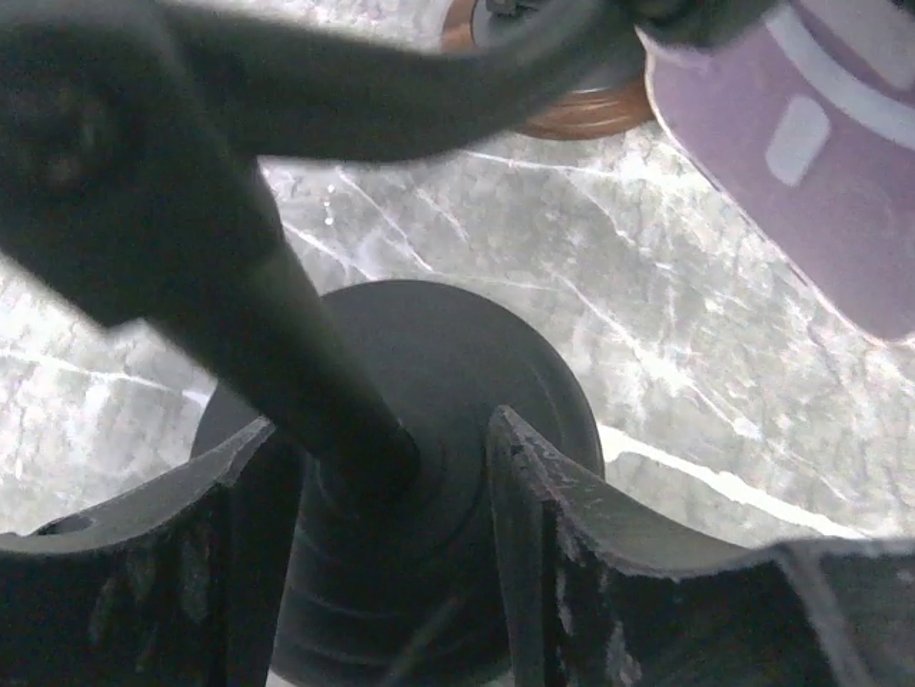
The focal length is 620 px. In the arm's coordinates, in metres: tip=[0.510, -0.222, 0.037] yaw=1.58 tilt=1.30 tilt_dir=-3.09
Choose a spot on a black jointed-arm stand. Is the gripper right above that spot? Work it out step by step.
Black jointed-arm stand: pixel (80, 118)
Where the gripper would land: (396, 419)
Offset right in the image ~ -0.005 m
Offset up in the image ~ -0.007 m (measured parallel to the ground, though from here the point appears above the landing spot)
Image right, in the arm's axes = (cos(yaw), sin(yaw)) = (cos(1.58), sin(1.58)) = (-0.009, 1.000)
Image up, in the arm's axes = (-sin(yaw), cos(yaw)) = (-1.000, -0.009)
Move = offset right * image right + offset up * image up = -0.005 * (-0.009, 1.000) + (-0.007) * (-1.000, -0.009) = (0.007, -0.005) m
Target = tip + move = (0.510, -0.222) + (0.007, -0.005) = (0.517, -0.227) m
Distance to move = sqrt(0.007**2 + (-0.005)**2) = 0.009 m
Lined up (within 0.02 m)? 0.009 < 0.02, so yes
